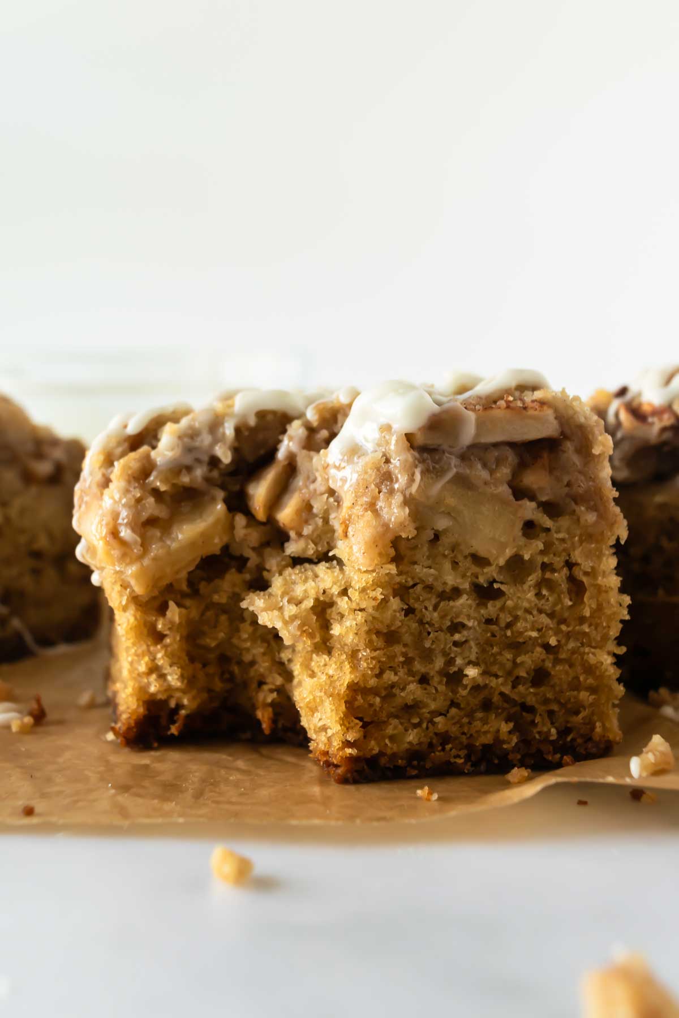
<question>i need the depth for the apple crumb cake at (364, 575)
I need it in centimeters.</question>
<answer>15.6</answer>
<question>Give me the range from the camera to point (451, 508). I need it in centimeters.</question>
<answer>15.4</answer>
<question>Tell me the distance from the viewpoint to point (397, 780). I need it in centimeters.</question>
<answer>16.2</answer>
